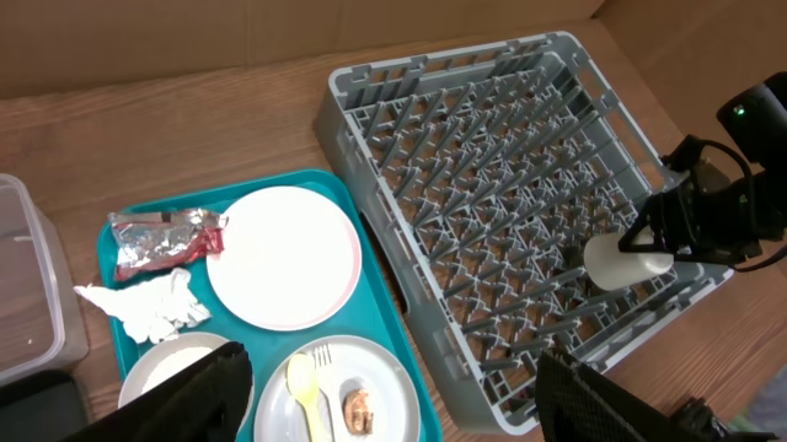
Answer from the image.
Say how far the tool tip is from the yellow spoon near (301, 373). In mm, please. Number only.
399

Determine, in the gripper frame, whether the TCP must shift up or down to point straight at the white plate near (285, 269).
down

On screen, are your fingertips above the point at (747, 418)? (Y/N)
Y

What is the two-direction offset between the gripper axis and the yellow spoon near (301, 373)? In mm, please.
106 left, 283 down

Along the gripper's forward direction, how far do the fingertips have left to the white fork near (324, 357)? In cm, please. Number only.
28.3

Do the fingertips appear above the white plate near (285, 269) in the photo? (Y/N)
N

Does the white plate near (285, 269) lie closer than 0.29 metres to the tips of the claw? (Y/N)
N

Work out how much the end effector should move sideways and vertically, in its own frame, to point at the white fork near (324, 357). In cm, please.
8.4 left, 28.1 down

